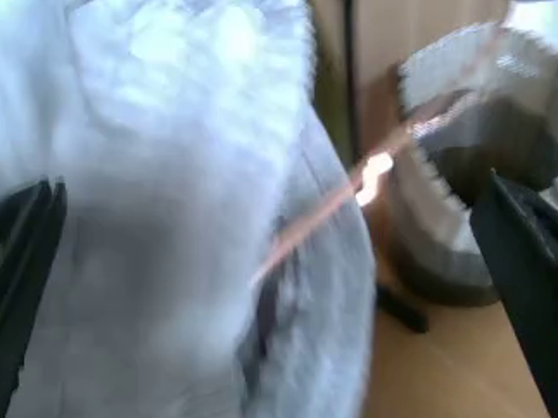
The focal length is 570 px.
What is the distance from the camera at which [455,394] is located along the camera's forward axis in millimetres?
1197

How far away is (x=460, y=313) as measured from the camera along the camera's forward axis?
1.313 metres

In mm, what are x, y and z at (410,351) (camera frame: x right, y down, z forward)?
(282, 313, 1265)

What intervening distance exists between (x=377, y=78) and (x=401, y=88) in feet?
0.458

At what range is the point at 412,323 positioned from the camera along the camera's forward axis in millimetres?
1282

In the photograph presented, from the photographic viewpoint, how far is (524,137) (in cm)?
125.1

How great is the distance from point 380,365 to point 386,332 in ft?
0.263

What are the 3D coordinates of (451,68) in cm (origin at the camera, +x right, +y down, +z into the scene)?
(38.9, -32.4, 134.2)

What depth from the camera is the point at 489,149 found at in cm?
135.6

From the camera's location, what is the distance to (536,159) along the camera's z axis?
3.894ft

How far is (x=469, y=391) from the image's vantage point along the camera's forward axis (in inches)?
47.28

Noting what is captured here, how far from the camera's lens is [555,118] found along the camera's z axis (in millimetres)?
1126

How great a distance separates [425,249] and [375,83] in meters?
0.462

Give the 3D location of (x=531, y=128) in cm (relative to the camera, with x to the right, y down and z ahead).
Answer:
(51.5, -16.6, 122.0)

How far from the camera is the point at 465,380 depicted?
121.5 cm
